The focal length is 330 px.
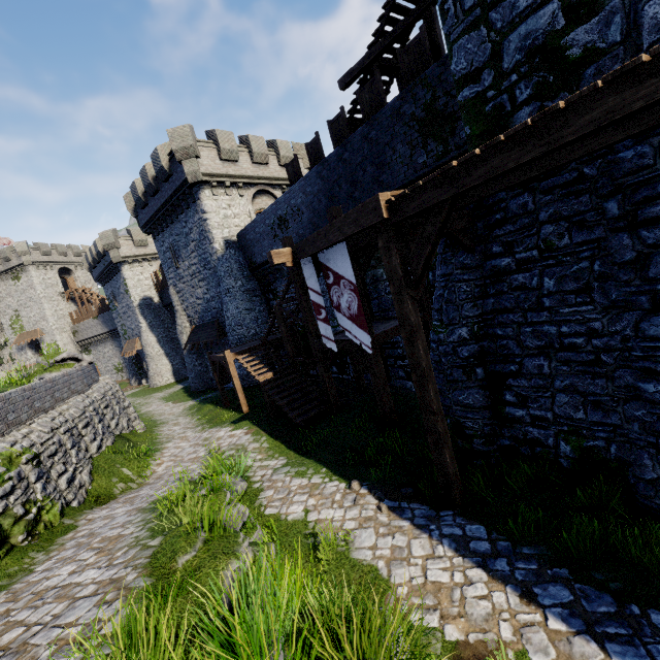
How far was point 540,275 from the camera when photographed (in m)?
6.16

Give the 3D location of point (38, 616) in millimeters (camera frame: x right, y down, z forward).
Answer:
(-3700, 3635, 4191)

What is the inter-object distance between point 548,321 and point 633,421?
6.52 feet

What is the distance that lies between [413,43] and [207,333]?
20.5 meters

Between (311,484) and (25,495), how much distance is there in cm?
663

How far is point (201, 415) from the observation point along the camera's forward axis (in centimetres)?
1878

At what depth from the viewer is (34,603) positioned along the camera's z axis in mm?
4613

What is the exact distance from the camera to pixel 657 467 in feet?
16.6

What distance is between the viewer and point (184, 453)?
1332 centimetres

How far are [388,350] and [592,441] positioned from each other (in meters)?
9.35

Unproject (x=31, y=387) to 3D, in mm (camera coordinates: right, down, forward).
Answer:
(-9365, 1795, 10352)

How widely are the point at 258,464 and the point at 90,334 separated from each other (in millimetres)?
51915

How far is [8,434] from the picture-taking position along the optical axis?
865cm

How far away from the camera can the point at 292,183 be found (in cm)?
1756

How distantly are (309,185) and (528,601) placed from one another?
49.5ft

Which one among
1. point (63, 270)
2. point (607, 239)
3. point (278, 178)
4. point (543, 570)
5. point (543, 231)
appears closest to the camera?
point (543, 570)

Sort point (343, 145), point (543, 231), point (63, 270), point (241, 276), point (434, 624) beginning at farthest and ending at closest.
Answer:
point (63, 270), point (241, 276), point (343, 145), point (543, 231), point (434, 624)

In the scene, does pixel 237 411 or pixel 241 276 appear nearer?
pixel 237 411

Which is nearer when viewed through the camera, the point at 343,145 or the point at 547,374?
the point at 547,374

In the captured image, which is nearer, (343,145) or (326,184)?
(343,145)

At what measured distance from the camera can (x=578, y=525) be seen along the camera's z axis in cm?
511

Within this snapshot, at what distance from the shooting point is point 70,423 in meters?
11.0

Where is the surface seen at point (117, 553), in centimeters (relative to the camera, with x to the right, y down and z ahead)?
(-349, 366, 540)
